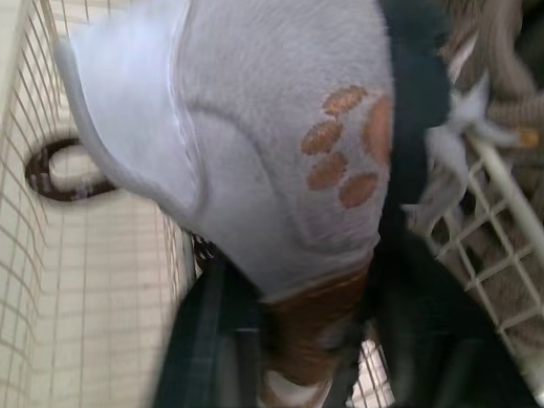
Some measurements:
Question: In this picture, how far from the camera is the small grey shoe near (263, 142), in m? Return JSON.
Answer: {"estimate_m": 0.058}

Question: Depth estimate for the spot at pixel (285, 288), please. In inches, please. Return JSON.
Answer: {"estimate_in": 2.7}

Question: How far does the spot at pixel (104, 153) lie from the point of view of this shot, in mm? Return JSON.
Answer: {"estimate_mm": 65}

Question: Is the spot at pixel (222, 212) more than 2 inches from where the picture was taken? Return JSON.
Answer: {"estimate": true}

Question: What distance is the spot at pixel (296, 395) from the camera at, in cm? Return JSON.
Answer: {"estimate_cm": 9.0}

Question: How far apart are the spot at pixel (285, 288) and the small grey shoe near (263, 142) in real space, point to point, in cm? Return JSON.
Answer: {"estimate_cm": 2.5}

